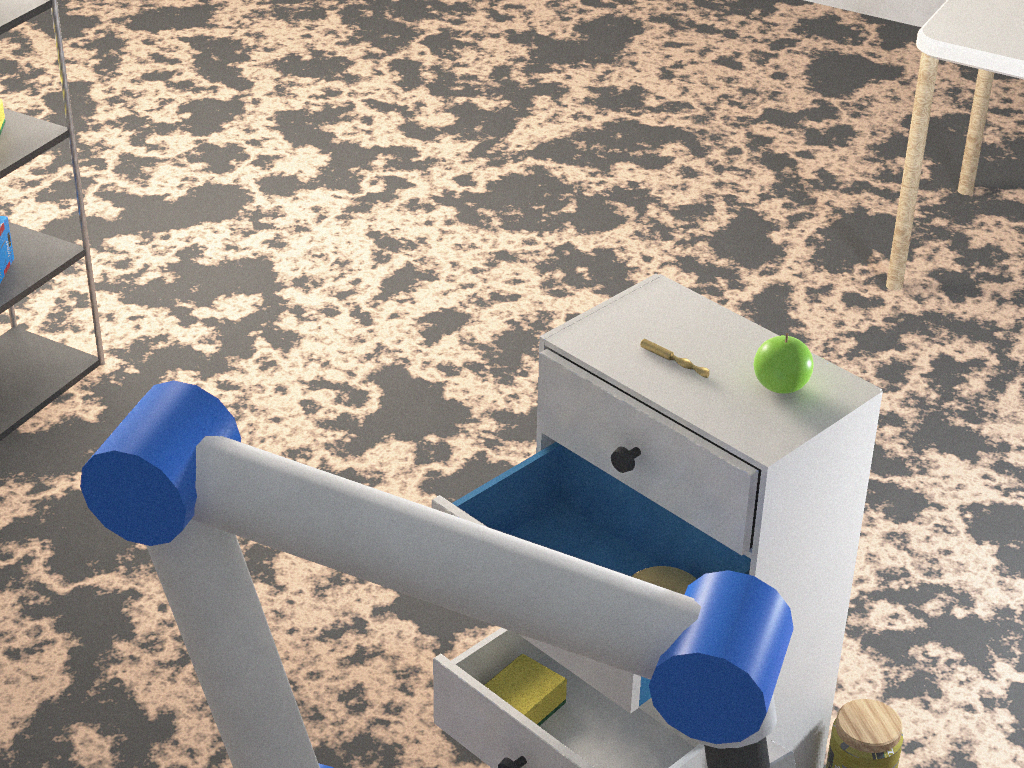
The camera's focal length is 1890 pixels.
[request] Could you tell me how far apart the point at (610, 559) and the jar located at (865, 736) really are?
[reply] Somewhere around 0.37 meters.
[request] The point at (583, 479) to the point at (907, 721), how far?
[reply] Roughly 0.58 meters in a straight line.
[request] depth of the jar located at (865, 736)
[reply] 2.15 meters from the camera.
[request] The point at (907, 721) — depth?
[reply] Estimated at 2.36 meters.
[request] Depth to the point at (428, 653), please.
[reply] That's 2.45 meters.
